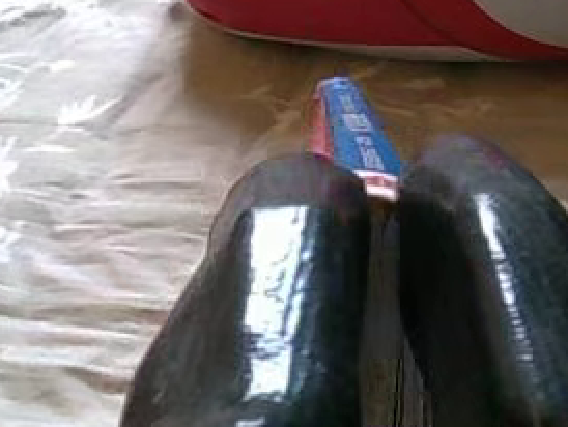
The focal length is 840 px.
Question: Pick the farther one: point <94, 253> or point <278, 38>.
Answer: point <278, 38>

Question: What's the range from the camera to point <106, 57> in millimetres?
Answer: 865

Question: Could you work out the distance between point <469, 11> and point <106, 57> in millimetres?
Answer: 386

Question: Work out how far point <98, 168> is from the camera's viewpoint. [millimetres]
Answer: 729

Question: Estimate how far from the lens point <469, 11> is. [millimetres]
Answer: 662

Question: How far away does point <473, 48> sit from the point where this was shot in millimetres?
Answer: 699

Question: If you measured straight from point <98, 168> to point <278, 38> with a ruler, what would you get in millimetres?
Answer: 204

